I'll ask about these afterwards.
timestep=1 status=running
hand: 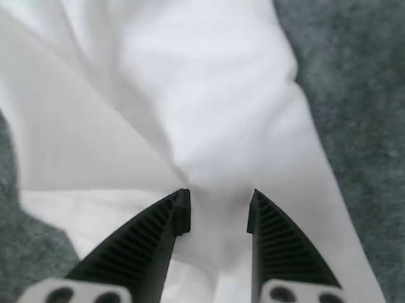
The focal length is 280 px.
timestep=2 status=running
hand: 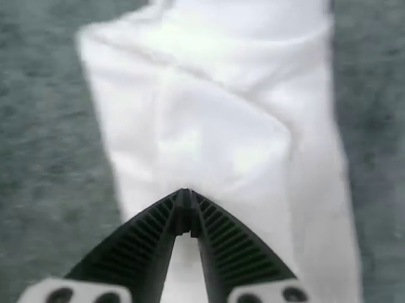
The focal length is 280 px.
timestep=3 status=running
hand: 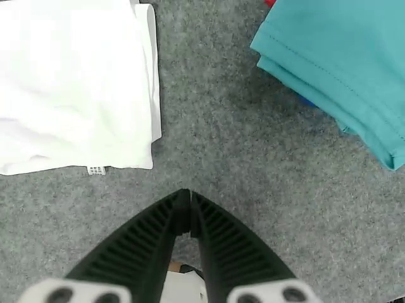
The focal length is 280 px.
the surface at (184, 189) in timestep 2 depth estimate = 12.8cm
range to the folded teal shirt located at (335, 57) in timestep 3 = 18.5cm
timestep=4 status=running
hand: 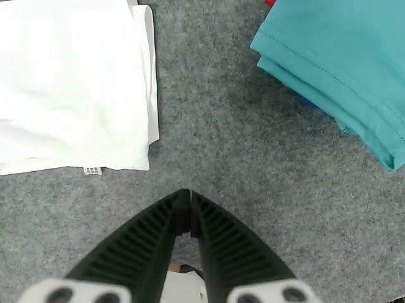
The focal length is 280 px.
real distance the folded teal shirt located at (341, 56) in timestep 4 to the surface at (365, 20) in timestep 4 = 2.8cm
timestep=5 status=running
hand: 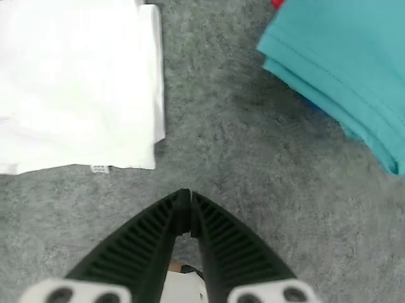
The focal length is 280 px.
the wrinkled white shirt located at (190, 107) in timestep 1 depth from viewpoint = 12.2cm
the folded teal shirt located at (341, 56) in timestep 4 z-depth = 18.5cm
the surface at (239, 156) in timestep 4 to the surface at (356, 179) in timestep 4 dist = 10.9cm
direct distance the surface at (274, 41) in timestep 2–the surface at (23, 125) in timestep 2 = 11.3cm
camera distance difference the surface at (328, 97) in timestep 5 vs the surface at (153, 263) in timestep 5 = 9.9cm
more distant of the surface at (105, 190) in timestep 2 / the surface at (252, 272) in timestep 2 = the surface at (105, 190) in timestep 2
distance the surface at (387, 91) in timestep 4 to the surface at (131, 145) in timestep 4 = 19.6cm
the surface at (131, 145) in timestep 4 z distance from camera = 24.5cm
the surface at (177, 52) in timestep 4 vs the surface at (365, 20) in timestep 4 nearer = the surface at (365, 20) in timestep 4
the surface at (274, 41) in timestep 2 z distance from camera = 11.9cm
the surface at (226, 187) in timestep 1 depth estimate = 13.0cm
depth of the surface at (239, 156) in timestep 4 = 25.1cm
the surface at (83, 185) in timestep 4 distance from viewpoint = 24.7cm
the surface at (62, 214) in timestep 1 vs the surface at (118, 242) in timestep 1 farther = the surface at (62, 214) in timestep 1
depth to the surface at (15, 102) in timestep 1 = 12.0cm
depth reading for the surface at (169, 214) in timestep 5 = 11.4cm
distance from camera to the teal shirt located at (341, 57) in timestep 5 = 18.5cm
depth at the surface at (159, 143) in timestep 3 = 24.7cm
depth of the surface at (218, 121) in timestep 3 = 24.9cm
